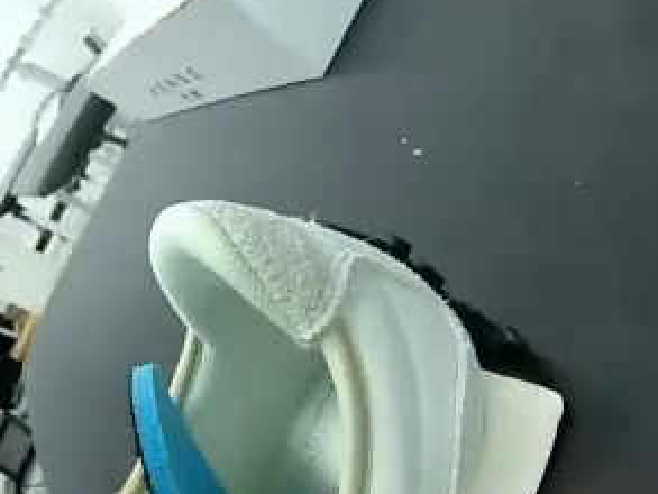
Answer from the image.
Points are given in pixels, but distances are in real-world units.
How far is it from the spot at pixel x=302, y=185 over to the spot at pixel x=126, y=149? about 0.429 m
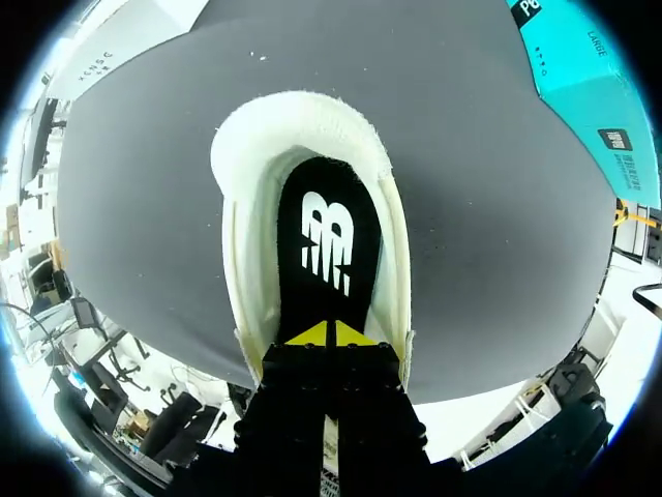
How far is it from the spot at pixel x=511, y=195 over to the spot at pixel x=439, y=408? about 1.827 m
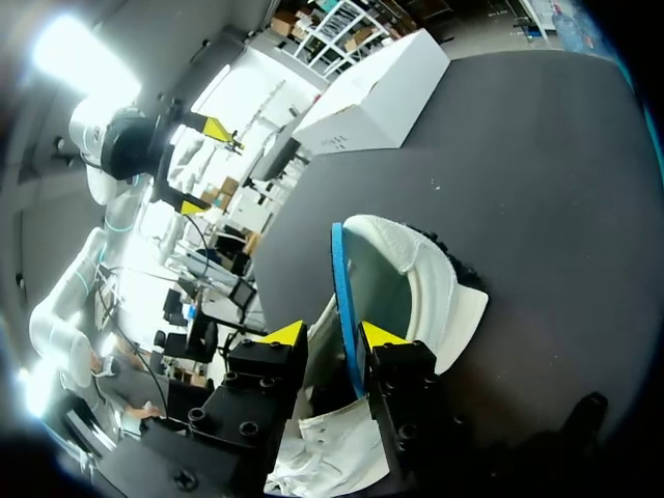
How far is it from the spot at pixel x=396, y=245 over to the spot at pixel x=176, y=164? about 1.534 m
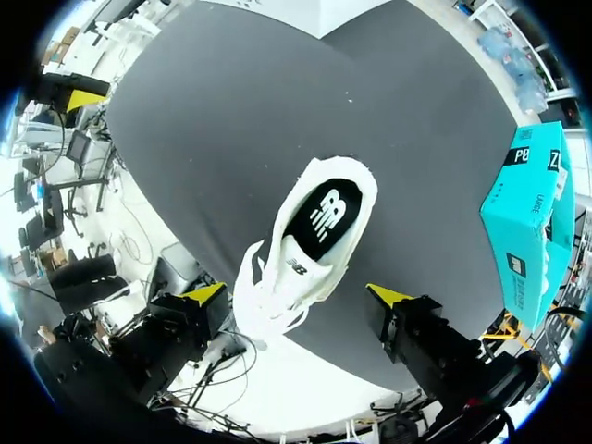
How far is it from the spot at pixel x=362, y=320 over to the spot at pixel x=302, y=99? about 0.365 m
